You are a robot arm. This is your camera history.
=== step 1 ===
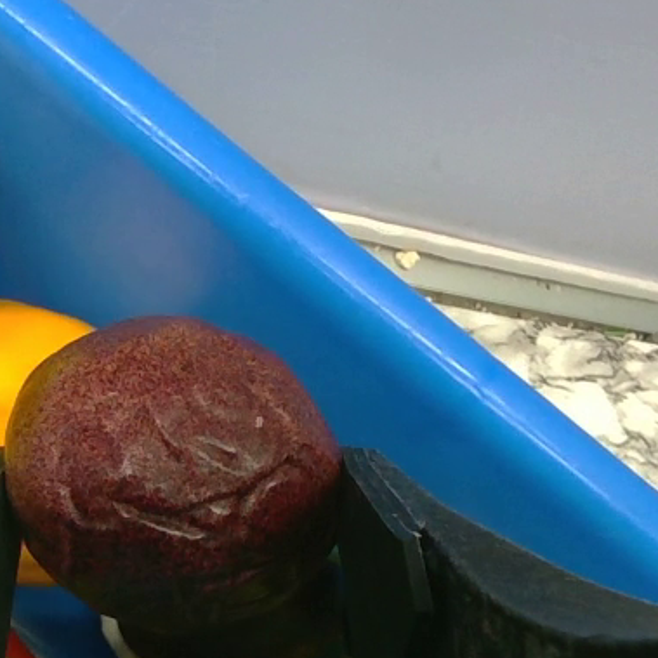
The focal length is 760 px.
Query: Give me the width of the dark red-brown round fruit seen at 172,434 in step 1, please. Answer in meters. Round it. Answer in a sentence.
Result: I'd estimate 0.06 m.
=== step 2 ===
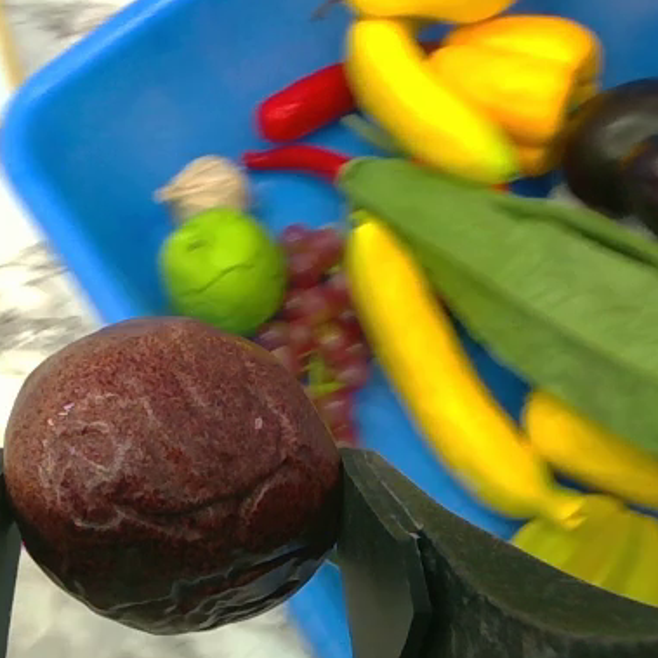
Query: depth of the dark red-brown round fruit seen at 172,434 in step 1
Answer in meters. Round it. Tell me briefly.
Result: Somewhere near 0.12 m.
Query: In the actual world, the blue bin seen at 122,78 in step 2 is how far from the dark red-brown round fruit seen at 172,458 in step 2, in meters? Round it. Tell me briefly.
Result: Somewhere around 0.31 m.
